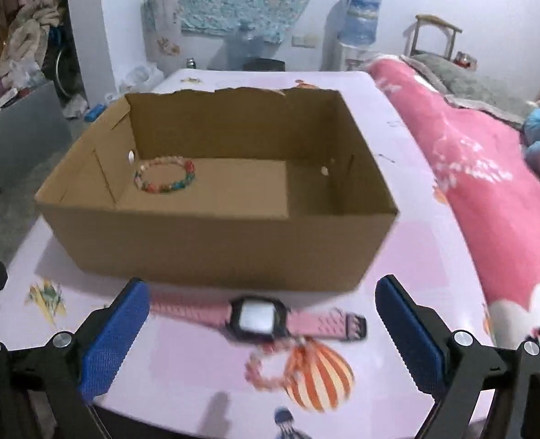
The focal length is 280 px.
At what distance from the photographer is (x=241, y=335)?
0.215 m

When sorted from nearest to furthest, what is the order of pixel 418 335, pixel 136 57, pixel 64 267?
pixel 418 335 < pixel 64 267 < pixel 136 57

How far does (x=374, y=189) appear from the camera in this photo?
0.208m

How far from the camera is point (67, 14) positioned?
1.097 meters

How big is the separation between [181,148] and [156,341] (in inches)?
10.00

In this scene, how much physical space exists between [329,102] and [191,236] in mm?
217

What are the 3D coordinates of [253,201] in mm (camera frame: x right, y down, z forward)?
(-19, -20, 318)

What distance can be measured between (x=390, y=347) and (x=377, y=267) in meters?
0.082

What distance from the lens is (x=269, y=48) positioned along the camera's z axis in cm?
171.8

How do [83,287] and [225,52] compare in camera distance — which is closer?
[83,287]

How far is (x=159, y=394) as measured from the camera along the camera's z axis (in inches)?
6.95

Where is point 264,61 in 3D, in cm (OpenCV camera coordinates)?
(-3.2, -103.3, 162.5)

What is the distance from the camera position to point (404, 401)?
0.554 ft

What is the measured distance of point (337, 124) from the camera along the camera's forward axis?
0.297 metres

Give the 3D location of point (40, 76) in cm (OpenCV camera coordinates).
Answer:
(-126.7, -76.5, 98.9)

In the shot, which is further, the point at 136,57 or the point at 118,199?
the point at 136,57

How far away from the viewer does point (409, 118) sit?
453mm

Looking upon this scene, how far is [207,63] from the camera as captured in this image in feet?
5.924

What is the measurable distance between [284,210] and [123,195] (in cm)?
20.4

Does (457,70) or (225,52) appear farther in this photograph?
(225,52)

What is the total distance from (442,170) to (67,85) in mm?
2255

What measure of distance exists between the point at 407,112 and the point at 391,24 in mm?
1627

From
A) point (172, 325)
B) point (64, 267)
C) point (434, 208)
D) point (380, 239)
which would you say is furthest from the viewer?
point (434, 208)
